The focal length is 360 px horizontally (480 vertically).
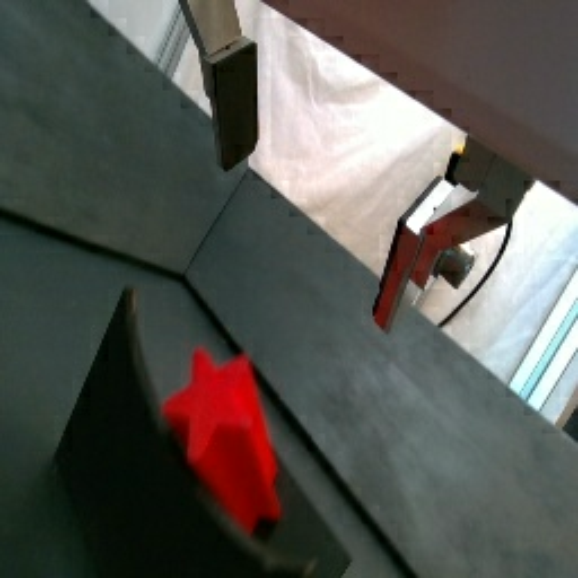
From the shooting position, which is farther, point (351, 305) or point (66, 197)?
point (351, 305)

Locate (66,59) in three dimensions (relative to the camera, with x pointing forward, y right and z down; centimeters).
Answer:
(35.6, -21.9, -17.7)

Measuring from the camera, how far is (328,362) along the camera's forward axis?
1.294 feet

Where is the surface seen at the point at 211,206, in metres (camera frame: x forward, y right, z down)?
(0.524, -0.105, -0.094)

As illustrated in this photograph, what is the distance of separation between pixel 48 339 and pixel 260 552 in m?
0.192

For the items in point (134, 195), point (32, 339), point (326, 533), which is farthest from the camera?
point (134, 195)

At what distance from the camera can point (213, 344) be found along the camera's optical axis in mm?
391

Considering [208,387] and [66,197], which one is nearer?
[208,387]

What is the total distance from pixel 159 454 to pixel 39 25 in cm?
36.3

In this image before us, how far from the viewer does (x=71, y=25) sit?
0.365 meters

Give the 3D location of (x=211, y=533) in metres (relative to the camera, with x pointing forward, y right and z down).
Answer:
(0.121, -0.024, 0.063)

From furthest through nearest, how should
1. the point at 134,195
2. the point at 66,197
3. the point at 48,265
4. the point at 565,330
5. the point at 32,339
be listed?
the point at 565,330
the point at 134,195
the point at 66,197
the point at 48,265
the point at 32,339

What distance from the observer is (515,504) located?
0.315 m

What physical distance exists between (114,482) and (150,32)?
3.244 feet

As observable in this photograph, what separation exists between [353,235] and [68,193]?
40.6 cm

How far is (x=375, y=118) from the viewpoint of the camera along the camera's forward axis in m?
0.618

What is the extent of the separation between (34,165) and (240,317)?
234 mm

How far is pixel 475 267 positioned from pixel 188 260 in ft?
1.348

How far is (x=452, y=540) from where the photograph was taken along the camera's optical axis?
0.979 ft

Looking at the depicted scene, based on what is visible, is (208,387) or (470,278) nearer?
(208,387)

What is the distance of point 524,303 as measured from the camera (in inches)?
18.56

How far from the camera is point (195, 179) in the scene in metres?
0.501

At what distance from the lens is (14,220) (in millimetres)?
310
